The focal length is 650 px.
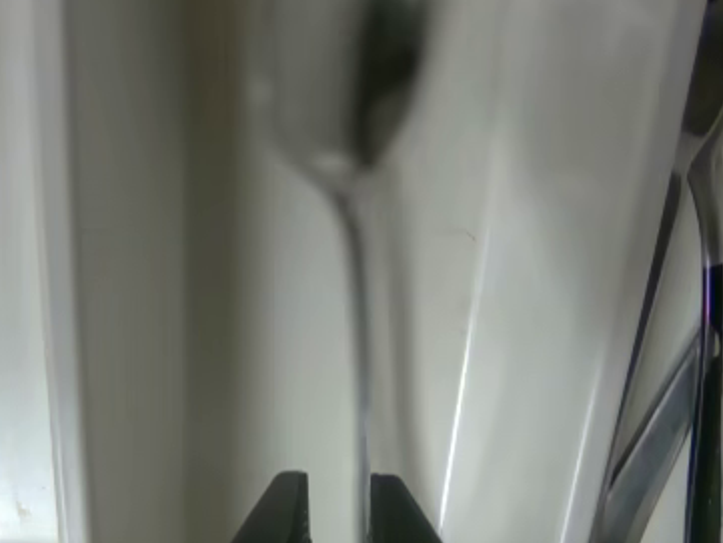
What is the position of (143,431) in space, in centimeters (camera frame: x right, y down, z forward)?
(-5.6, 4.1, 16.3)

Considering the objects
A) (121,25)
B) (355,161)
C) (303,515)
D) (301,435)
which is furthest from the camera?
(301,435)

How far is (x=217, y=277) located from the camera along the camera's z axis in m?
0.161

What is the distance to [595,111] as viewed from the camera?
0.497 feet

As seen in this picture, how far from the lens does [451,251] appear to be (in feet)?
0.540

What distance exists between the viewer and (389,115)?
0.504 feet

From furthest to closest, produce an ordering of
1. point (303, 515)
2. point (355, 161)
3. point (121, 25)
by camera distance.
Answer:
1. point (355, 161)
2. point (121, 25)
3. point (303, 515)

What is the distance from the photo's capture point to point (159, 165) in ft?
0.485

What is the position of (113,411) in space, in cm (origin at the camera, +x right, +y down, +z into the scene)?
(-6.0, 3.4, 15.5)

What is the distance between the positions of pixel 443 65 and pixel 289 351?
0.080m

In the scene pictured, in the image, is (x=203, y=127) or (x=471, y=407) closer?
(x=203, y=127)

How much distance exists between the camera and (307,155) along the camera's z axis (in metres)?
0.154

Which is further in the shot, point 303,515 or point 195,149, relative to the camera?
point 195,149

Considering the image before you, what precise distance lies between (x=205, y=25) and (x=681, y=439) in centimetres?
16.8

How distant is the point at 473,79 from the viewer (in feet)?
0.504

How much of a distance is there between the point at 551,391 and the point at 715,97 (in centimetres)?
8.3

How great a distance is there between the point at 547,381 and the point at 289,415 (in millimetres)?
69

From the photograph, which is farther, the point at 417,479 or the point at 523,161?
the point at 417,479

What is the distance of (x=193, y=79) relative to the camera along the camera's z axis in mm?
147

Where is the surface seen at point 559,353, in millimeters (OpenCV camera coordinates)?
(51, 21, 172)

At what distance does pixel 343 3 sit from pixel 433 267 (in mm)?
67

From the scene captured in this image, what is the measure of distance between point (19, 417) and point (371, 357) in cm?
9.4

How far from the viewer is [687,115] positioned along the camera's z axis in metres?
0.158
